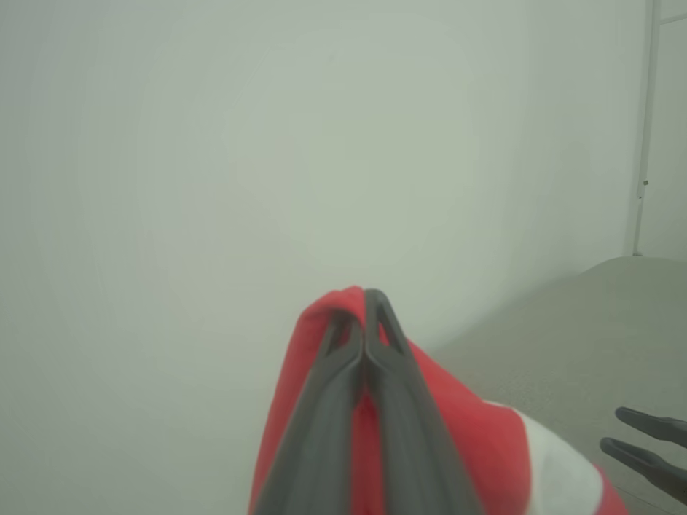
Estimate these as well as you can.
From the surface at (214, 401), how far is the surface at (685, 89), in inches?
53.8
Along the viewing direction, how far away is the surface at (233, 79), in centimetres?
51.4
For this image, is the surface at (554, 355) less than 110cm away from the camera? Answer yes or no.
Yes
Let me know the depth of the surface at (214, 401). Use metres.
0.576
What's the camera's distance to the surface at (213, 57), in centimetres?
49.6
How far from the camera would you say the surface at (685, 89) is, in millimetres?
873
